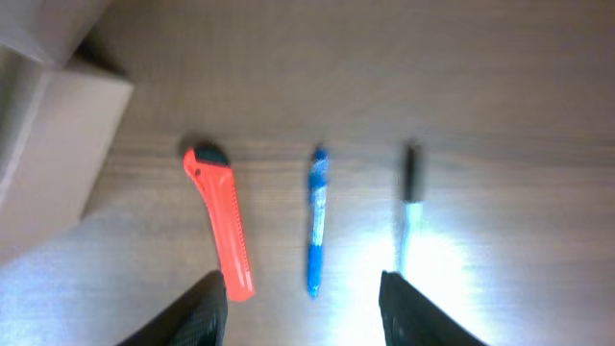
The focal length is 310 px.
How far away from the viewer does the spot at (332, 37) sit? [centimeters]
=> 26.2
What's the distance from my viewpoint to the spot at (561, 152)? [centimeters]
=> 30.2
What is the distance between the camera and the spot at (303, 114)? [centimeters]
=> 27.2
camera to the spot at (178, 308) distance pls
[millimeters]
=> 69
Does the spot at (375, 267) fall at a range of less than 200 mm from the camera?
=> no
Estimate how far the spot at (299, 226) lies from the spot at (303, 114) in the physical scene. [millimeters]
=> 102
